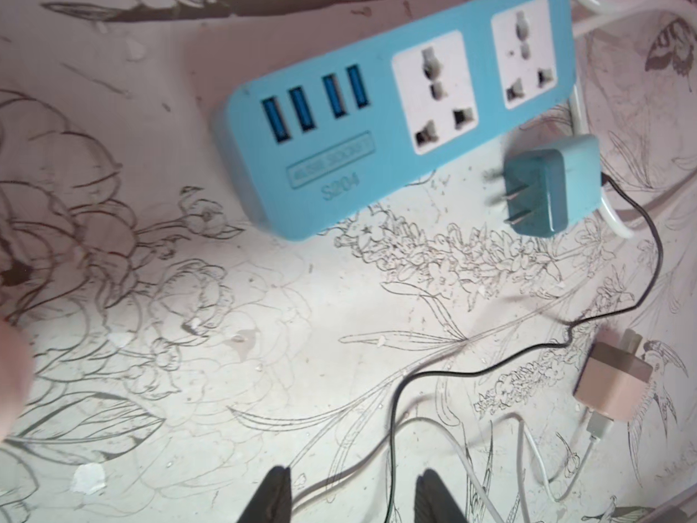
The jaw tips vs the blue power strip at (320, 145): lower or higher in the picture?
In the picture, the jaw tips appear lower than the blue power strip at (320, 145).
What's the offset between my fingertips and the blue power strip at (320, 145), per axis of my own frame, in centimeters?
For the jaws to reach the blue power strip at (320, 145), they need to travel 1.2 cm to the left, 6.9 cm up and 6.7 cm forward.
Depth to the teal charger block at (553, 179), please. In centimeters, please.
The teal charger block at (553, 179) has a depth from the camera of 18.7 cm.
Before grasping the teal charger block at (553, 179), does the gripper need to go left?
no
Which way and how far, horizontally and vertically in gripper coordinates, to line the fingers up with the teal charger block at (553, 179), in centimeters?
The in-plane displacement from the gripper axis to the teal charger block at (553, 179) amounts to 9.9 cm to the right and 4.5 cm up.
